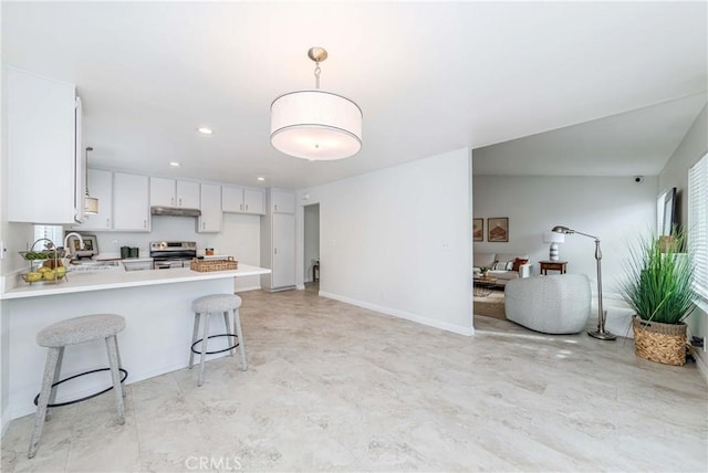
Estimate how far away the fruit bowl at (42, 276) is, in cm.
201.2
